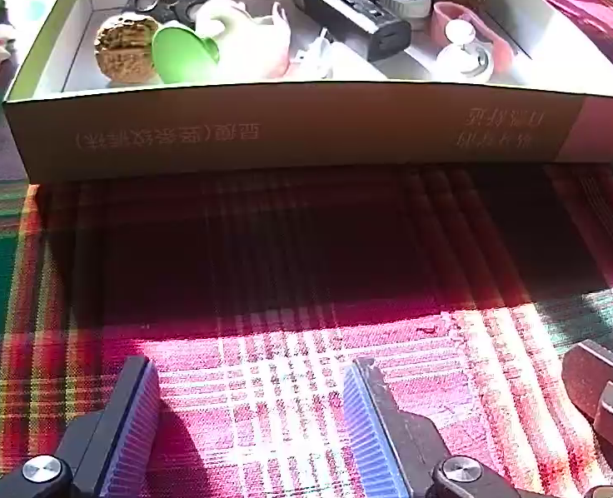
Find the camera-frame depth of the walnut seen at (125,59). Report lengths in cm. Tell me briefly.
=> Roughly 18.6 cm.
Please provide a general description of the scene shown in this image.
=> A shallow open box holding assorted small items, including a round brown textured object and a green rounded piece, rests on a plaid cloth. Two dark gripper fingers with bluish ribbed inner pads extend into view from the bottom of the image.
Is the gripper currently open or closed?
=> The gripper is open, with a clear gap between its two fingers.
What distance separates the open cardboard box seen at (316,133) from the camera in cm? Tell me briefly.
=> Looks like 16.2 cm.
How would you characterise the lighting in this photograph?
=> The lighting is harsh and uneven, with brightly lit areas of the scene contrasting with deep shadow.
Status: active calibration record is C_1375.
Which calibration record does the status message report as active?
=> C_1375
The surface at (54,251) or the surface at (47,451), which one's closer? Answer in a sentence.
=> The surface at (47,451) is closer to the camera.
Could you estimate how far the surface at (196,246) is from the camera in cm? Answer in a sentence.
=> The depth is 15.2 cm.
